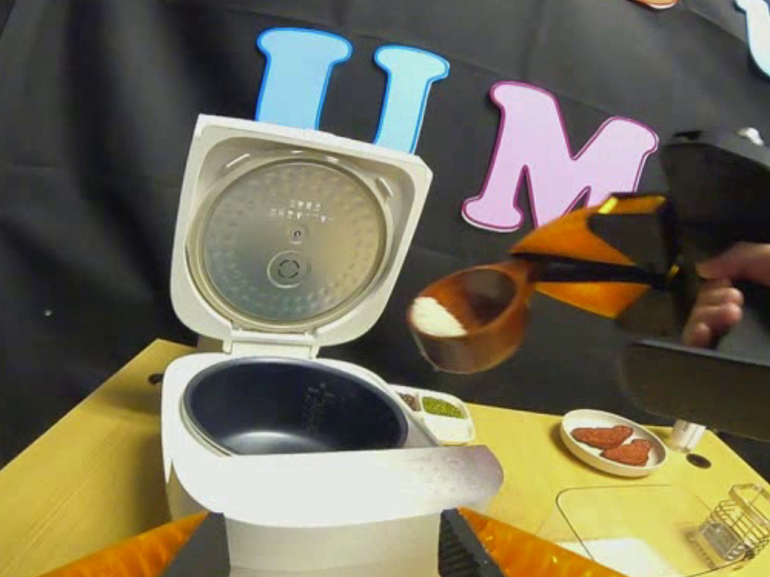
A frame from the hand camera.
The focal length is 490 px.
1. The dark inner pot seen at (284, 410) doesn't move, so does the open rice cooker have to travel farther from the camera or closer to the camera to get to it?
a: farther
b: closer
a: farther
2. Looking at this image, is the raised lid too wide for a gripper whose fingers open to 10 cm?
a: No
b: Yes
b: Yes
3. Which way, closer to the camera or farther from it, must the raised lid be carried to arrive at the open rice cooker?
a: closer
b: farther
a: closer
4. Toward the raised lid, does the dark inner pot seen at (284, 410) need to move up or down in the image?
a: up
b: down
a: up
5. which way does the open rice cooker move in the image to get to the raised lid, up or down?
a: down
b: up
b: up
